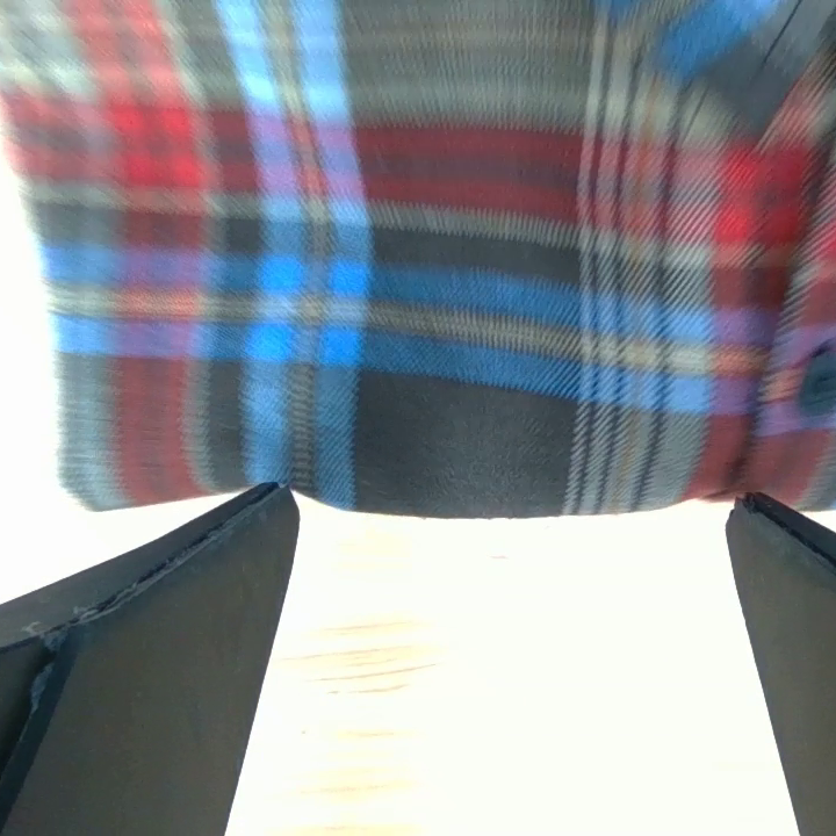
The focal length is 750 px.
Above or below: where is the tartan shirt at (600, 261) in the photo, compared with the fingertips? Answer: above
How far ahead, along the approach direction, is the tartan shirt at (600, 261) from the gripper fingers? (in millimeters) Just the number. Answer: 44
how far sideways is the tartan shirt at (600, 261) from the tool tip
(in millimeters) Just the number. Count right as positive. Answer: 19
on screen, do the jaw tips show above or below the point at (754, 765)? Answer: above
